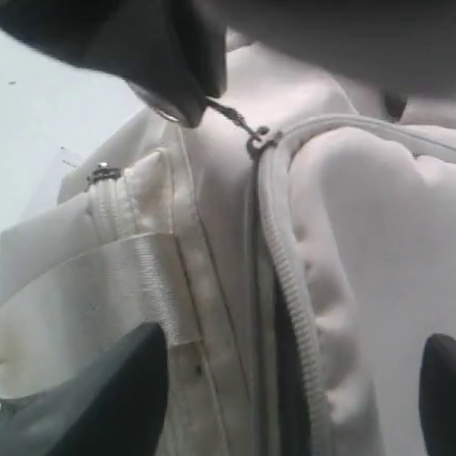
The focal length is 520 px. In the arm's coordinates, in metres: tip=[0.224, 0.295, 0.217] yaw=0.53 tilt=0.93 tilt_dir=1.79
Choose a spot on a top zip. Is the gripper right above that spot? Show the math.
Top zip: at (294, 296)
Spot straight below the gripper: (232, 406)
Gap right in the picture ~ 0.001 m
Gap up in the picture ~ 0.019 m
Picture right, in the arm's axes = (cos(yaw), sin(yaw)) = (cos(0.53), sin(0.53)) = (0.863, 0.506)
Picture up, in the arm's axes = (-sin(yaw), cos(yaw)) = (-0.506, 0.863)
Move = gap right * picture right + gap up * picture up = 0.001 * (0.863, 0.506) + 0.019 * (-0.506, 0.863) = (-0.009, 0.017) m
Goal = tip + move = (0.224, 0.295) + (-0.009, 0.017) = (0.215, 0.312) m
Length of the move = sqrt((-0.009)**2 + 0.017**2) = 0.019 m
Lined up (within 0.02 m)? 0.019 < 0.02, so yes
